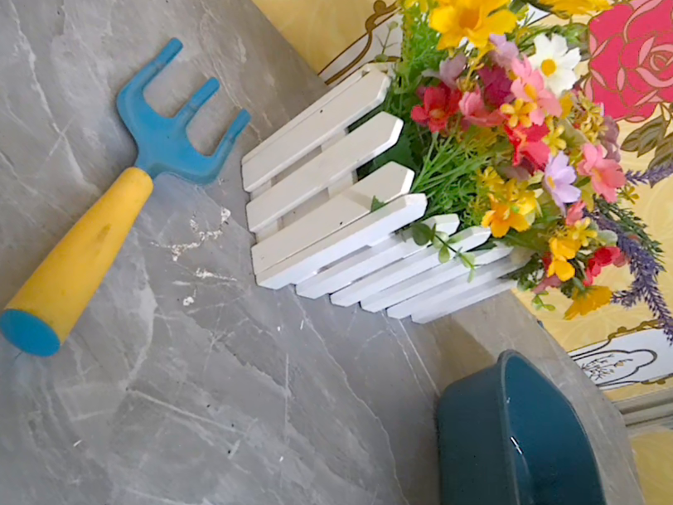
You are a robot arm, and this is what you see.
(1) Give the pixel coordinates of any storage box.
Solution: [511, 491]
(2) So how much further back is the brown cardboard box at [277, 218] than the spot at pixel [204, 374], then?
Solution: I don't see the brown cardboard box anywhere in the frame.
(3) Farther one, the spot at pixel [48, 497] or the spot at pixel [384, 400]?
Solution: The more distant is the spot at pixel [384, 400].
